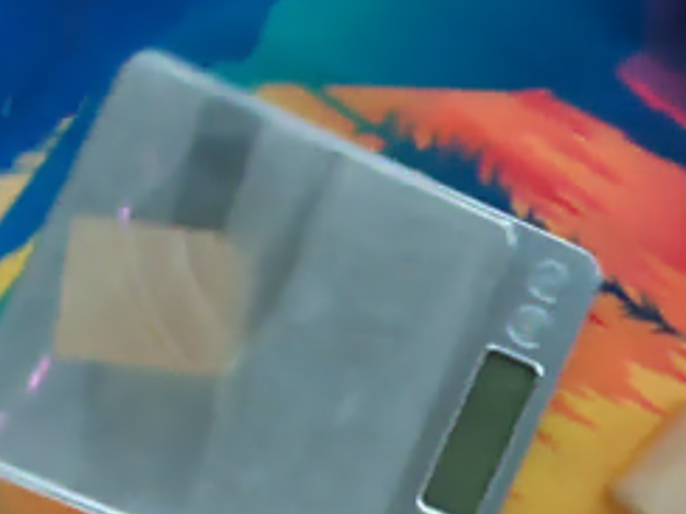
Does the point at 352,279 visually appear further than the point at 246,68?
No

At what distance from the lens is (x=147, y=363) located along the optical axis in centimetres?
28.1

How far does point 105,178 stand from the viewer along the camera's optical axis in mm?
321

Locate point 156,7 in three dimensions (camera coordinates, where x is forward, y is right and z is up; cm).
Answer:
(33.7, -4.6, 6.2)

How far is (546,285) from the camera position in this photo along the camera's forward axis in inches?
12.30

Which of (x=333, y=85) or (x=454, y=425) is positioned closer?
(x=454, y=425)

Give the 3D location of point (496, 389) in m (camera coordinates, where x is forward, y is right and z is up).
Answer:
(0.311, 0.037, -0.032)

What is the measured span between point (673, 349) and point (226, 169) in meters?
0.121

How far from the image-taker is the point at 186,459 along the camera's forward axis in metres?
0.311

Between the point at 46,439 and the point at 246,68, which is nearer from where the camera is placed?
the point at 46,439

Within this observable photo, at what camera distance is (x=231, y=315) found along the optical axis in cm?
31.4

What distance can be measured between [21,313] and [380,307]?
0.084 meters

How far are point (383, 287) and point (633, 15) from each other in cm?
9.8

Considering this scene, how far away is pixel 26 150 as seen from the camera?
0.335 metres

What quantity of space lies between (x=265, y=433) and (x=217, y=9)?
0.108 m

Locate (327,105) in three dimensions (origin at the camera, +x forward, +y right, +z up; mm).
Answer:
(332, -4, 38)

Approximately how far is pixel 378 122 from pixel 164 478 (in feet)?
0.338

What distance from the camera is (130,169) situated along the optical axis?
0.320 meters

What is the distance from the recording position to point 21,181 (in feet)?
1.098

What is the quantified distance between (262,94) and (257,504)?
10.3 cm

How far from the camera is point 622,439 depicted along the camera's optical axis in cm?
31.8
